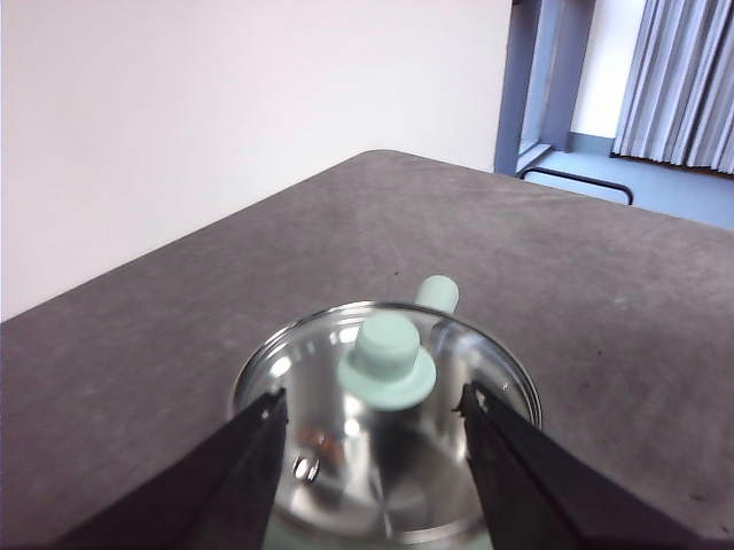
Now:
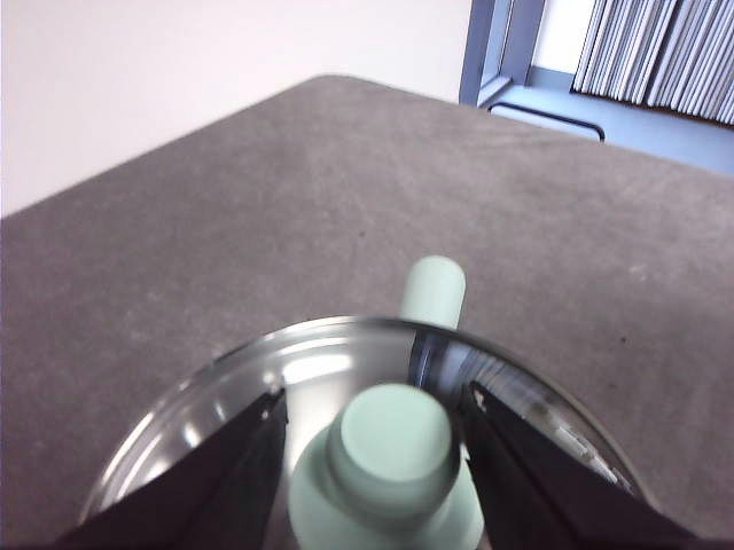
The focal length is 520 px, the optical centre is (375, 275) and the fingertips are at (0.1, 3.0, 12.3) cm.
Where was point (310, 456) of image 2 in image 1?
[348, 352]
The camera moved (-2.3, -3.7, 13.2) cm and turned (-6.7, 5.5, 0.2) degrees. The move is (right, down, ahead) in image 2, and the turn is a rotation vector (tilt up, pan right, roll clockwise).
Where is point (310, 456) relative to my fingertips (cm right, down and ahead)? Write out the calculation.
In image 1: (348, 352)
Lens distortion: small
With the camera's turn undone = (348, 352) rotated by (6.7, -5.5, -0.2) degrees = (298, 291)
Parallax in y = 291 - 456 = -165 px
Pixels from centre = 291 - 275 = 16 px
Depth = (focal length × move down - pixels from centre × move ahead) / parallax = (520 × (-3.7) - 16 × 13.2) / (-165) = (-1924 - 211.2) / (-165) = -2135.2 / (-165) = 12.9 cm
Right of the camera = (x - centre x) × depth / focal length = (310 - 375) × 12.9 / 520 = -1.6 cm
Down from the camera = (y - centre y) × depth / focal length = (456 - 275) × 12.9 / 520 = 4.5 cm
From the fingertips = (right, down, depth) - fingertips = (-1.6, 4.5, 12.9) - (0.1, 3.0, 12.3) = (-1.7, 1.5, 0.6) cm
Is that point where the fingertips would close? maybe
